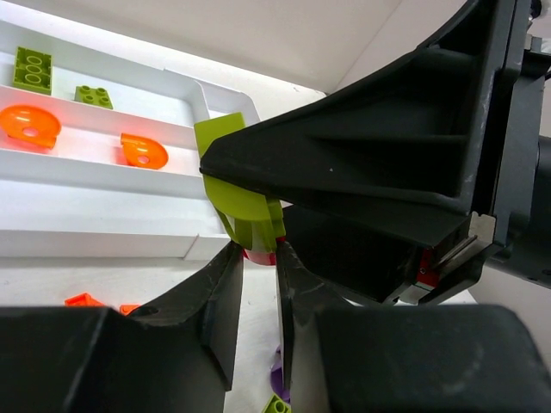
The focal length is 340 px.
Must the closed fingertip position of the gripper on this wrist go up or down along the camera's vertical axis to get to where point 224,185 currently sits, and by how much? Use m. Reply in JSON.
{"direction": "up", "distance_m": 0.025}

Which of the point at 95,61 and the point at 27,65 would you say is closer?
the point at 27,65

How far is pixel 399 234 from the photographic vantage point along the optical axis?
0.328 ft

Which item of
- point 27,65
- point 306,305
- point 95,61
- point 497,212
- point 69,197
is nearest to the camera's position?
point 306,305

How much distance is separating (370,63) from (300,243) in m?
0.728

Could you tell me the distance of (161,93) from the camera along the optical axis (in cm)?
46.0

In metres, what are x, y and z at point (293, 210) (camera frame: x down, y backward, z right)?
(-0.001, -0.182, 0.009)

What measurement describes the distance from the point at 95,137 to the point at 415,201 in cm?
36.5

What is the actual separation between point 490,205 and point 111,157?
35.1 cm

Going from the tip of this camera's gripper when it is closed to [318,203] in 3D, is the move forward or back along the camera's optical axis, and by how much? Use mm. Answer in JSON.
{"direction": "back", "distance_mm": 46}

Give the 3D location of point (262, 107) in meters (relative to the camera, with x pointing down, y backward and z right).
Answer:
(-0.184, -0.600, -0.027)

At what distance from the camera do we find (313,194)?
0.101 m

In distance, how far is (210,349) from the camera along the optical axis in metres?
0.070

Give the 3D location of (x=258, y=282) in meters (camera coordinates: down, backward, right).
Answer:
(0.076, -0.358, -0.020)

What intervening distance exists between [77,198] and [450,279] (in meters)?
0.309

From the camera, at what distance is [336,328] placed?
0.034 metres

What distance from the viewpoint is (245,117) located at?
0.510 meters

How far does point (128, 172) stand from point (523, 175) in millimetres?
310

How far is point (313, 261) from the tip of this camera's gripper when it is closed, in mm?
32

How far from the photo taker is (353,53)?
776 millimetres

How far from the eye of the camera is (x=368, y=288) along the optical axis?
0.163 m

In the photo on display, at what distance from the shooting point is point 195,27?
0.577 metres

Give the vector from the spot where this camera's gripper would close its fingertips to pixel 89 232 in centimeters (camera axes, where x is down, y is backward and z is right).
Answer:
(0.0, -10.4, -13.6)

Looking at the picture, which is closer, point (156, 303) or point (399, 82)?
point (156, 303)

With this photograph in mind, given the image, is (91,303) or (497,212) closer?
(497,212)

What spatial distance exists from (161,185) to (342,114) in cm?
27.1

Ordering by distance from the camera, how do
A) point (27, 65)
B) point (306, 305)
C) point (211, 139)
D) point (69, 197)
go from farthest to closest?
point (27, 65) → point (69, 197) → point (211, 139) → point (306, 305)
